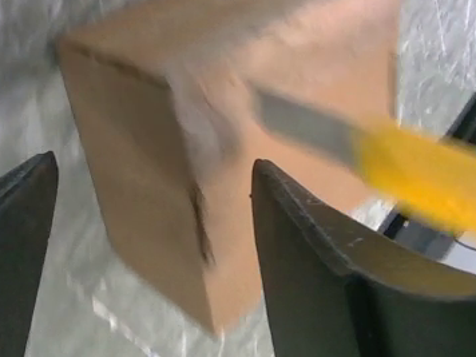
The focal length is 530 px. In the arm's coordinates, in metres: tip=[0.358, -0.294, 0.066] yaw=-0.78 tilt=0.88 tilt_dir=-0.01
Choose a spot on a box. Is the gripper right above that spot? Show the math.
Box: pixel (296, 22)
Where the gripper would land: (93, 136)
Offset right in the picture ≈ 0.048 m
Offset up in the picture ≈ 0.039 m
Picture right, in the arm's axes = (cos(yaw), sin(yaw)) = (cos(-0.78), sin(-0.78)) = (0.711, -0.703)
Picture up, in the arm's axes = (-sin(yaw), cos(yaw)) = (0.703, 0.711)
Move = offset right · picture right + offset up · picture up = 0.048 · (0.711, -0.703) + 0.039 · (0.703, 0.711) = (0.062, -0.006) m
New position = tip + move = (0.358, -0.294) + (0.062, -0.006) = (0.420, -0.300) m
Length of the move = √(0.062² + (-0.006)²) = 0.062 m
Lined up (within 0.02 m)? 0.062 ≥ 0.02, so no
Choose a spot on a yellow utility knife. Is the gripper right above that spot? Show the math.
Yellow utility knife: pixel (456, 186)
Where the gripper would land: (93, 136)
Offset right in the picture ≈ 0.024 m
Offset up in the picture ≈ 0.014 m (measured parallel to the ground, though from here the point appears below the landing spot)
Picture right, in the arm's axes = (cos(yaw), sin(yaw)) = (cos(-0.78), sin(-0.78)) = (0.711, -0.703)
Picture up, in the arm's axes = (-sin(yaw), cos(yaw)) = (0.703, 0.711)
Move = offset right · picture right + offset up · picture up = 0.024 · (0.711, -0.703) + 0.014 · (0.703, 0.711) = (0.027, -0.007) m
New position = tip + move = (0.358, -0.294) + (0.027, -0.007) = (0.385, -0.301) m
Length of the move = √(0.027² + (-0.007)²) = 0.028 m
Lined up (within 0.02 m)? 0.028 ≥ 0.02, so no
